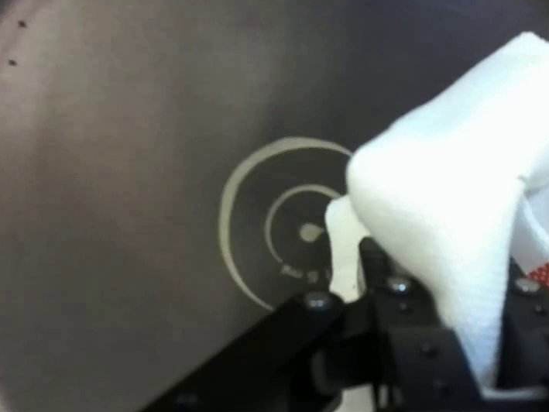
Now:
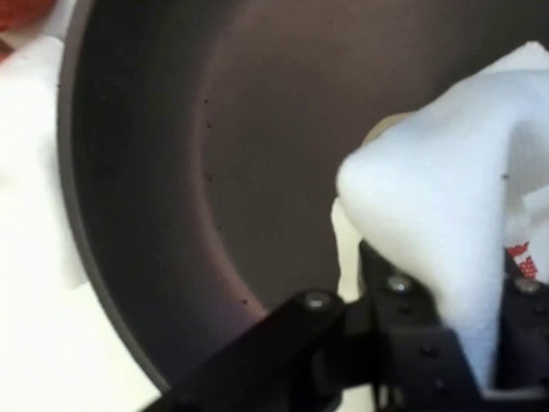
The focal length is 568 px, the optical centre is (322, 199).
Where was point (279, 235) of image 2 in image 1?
[50, 377]
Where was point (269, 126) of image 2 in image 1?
[37, 204]
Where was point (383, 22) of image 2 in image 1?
[208, 53]
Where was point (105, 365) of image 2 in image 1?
out of view
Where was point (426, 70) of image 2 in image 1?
[269, 117]
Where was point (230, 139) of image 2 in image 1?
out of view
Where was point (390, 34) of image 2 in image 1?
[218, 68]
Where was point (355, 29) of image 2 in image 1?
[169, 62]
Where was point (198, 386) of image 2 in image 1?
on the gripper
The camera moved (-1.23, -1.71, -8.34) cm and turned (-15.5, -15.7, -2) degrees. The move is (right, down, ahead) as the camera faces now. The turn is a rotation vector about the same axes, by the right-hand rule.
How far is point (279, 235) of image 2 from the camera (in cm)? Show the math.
Match in image 1: (50, 377)
Lens distortion: small
With the camera's turn undone = (50, 377) rotated by (15.5, 15.7, 2) degrees = (228, 203)
Disparity in x = 228 − 279 = -51 px
Pixels from centre = 228 − 322 = -94 px
Depth = (focal length × move right − pixels from centre × move ahead) / disparity = (568 × (-1.23) − (-94) × (-8.34)) / (-51) = (-698.64 − 783.96) / (-51) = -1482.6 / (-51) = 29.1 cm
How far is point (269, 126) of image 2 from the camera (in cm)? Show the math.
Match in image 1: (37, 204)
Lens distortion: small
With the camera's turn undone = (37, 204) rotated by (15.5, 15.7, 2) degrees = (209, 46)
Disparity in y = 46 − 126 = -80 px
Pixels from centre = 46 − 199 = -153 px
Depth = (focal length × move down − pixels from centre × move ahead) / disparity = (568 × (-1.71) − (-153) × (-8.34)) / (-80) = (-971.28 − 1276.02) / (-80) = -2247.3 / (-80) = 28.1 cm
